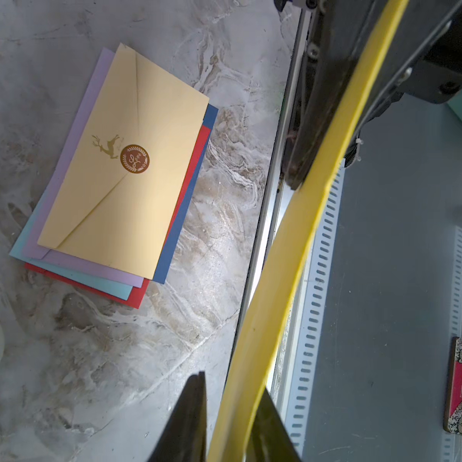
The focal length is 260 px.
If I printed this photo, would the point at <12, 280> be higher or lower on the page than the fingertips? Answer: The point at <12, 280> is higher in the photo.
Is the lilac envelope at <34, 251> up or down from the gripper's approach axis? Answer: Shift down.
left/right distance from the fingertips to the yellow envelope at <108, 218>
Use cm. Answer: From here, 12.2 centimeters to the left.
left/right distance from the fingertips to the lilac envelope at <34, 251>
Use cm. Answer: From here, 17.8 centimeters to the left.
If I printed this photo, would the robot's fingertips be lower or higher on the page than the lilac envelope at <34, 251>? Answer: The robot's fingertips are lower in the photo.
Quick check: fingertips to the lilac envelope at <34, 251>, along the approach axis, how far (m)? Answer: Estimated 0.149 meters.
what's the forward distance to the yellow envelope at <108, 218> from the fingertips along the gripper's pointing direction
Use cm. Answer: 18.9 centimeters ahead.
